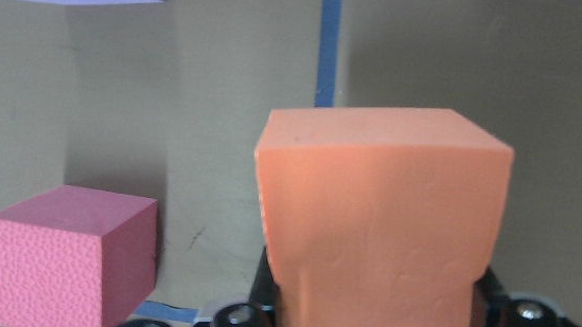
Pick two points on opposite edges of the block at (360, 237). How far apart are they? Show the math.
Real size ≈ 5.7 cm
Endpoints: (266, 239), (496, 236)
Size in pixels = √((496 - 266)² + (239 - 236)²) = 230 px
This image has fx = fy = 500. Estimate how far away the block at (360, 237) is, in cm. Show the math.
Depth = focal length · real size / size in pixels = 500 · 5.7 / 230 = 12.4 cm
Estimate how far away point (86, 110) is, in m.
0.283
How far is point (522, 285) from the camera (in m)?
0.276
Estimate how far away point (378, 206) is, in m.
0.120
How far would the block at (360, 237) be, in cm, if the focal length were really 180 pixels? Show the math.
Depth = focal length · real size / size in pixels = 180 · 5.7 / 230 = 4.5 cm
